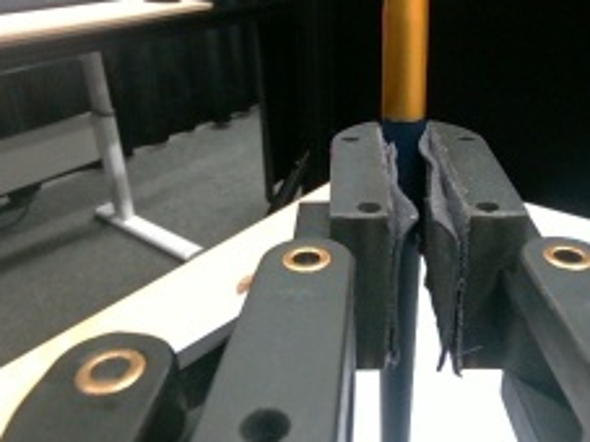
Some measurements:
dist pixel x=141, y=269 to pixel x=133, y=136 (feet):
3
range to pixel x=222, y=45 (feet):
9
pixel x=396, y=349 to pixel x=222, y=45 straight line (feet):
9
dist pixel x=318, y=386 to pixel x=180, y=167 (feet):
8
